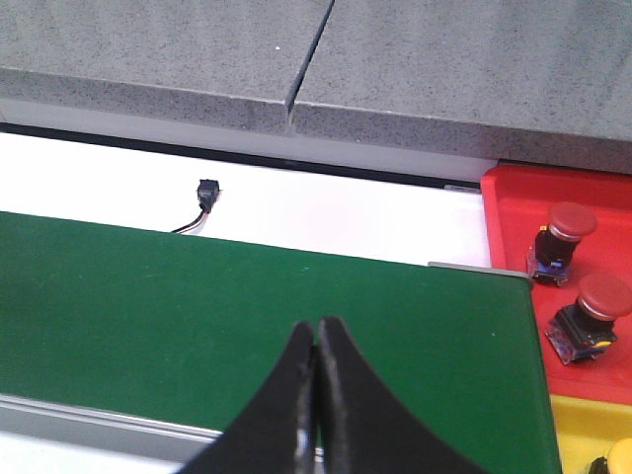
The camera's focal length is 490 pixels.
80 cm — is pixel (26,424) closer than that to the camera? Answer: yes
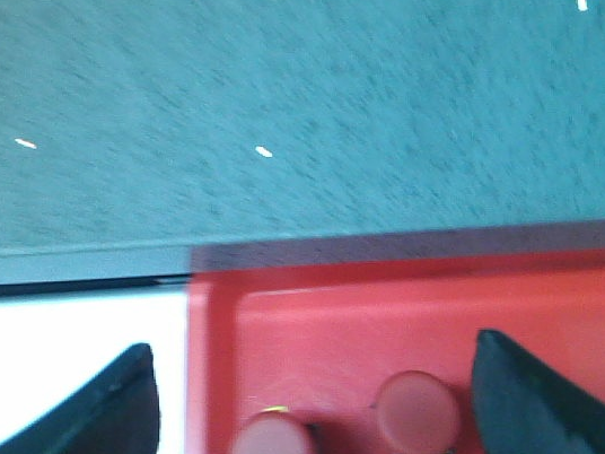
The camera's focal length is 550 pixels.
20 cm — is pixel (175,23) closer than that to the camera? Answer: no
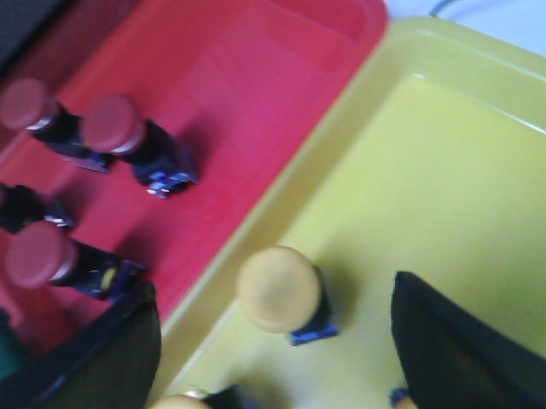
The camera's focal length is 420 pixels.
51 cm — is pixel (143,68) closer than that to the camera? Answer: yes
